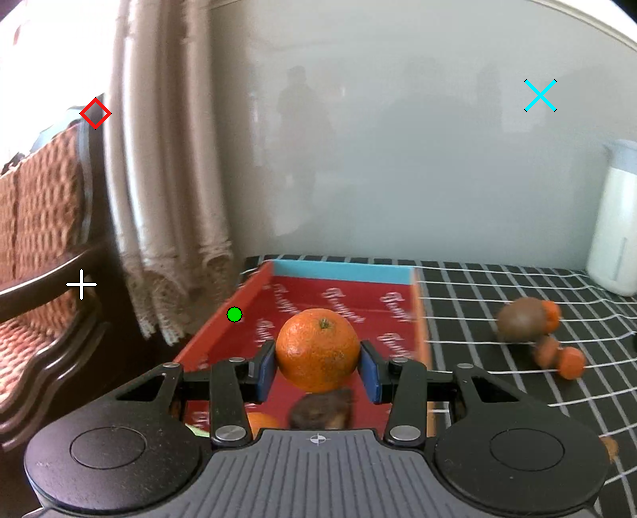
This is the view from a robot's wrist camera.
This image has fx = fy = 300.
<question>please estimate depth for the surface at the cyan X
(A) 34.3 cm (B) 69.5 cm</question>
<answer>A</answer>
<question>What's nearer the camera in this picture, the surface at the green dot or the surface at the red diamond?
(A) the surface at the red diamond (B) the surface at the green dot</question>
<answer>B</answer>
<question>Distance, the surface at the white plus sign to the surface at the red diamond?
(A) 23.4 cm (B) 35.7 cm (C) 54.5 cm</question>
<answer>B</answer>
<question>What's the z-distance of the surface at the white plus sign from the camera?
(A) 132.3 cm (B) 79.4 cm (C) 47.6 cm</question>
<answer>C</answer>
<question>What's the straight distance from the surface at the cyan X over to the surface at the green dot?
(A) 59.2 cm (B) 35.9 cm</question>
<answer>A</answer>
